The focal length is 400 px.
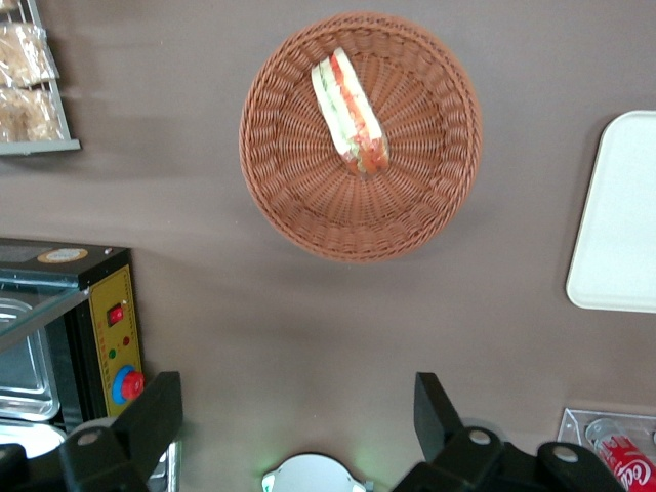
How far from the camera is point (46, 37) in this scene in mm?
522

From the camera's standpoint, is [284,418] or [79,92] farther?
[284,418]

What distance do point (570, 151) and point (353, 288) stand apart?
341 mm

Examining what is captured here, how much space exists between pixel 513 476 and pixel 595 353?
610 mm

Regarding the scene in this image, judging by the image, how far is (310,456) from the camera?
0.68 m

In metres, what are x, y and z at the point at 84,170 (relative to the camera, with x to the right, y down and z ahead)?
(-0.361, -0.118, 0.578)

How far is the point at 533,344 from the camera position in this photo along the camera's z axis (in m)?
0.59

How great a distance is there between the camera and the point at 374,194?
539mm

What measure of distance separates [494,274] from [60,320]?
584 mm

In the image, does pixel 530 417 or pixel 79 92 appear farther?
pixel 530 417

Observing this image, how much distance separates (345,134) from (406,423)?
48.8cm

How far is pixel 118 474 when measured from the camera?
0.09 meters

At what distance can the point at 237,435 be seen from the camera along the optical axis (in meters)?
0.70

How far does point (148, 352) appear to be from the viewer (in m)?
0.67

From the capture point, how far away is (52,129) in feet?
1.71

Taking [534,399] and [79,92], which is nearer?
[79,92]

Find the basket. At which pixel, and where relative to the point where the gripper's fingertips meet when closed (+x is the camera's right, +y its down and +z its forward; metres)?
[308,185], offset (-0.019, -0.143, 0.379)

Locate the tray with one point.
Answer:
(617, 215)

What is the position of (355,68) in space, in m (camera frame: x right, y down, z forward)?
(0.030, -0.228, 0.493)
